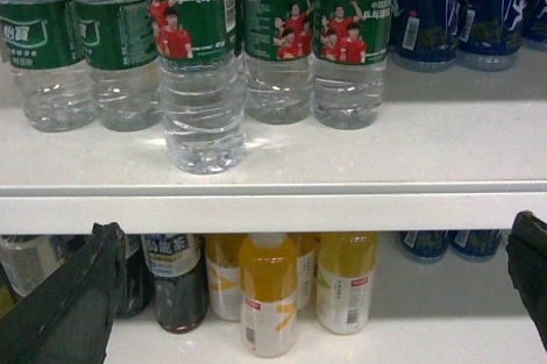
Find the left/right offset of the juice bottles at (269, 293) relative to the tips of the gripper. Answer in centimetres. Tell me briefly.

For the juice bottles at (269, 293): 1.4 cm to the left.

Determine the axial distance between the fingertips and the juice bottles at (269, 293). Answer in centimetres. Tell me briefly.

25.8 cm more.

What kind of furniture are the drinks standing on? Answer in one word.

Shelf

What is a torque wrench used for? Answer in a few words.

Tightening bolts to a set torque

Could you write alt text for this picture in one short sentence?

Bottled drinks stand on two levels of a white shelf, with dark gripper fingers at the edges.

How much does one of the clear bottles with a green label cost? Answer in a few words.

Can't tell from the photo

